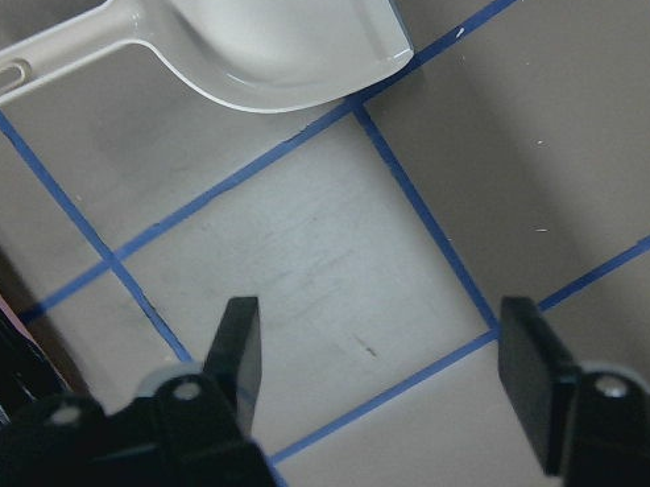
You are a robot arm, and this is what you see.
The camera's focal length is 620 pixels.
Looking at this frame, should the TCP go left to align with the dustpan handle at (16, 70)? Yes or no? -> yes
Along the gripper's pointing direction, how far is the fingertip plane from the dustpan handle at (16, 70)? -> 24.5 centimetres
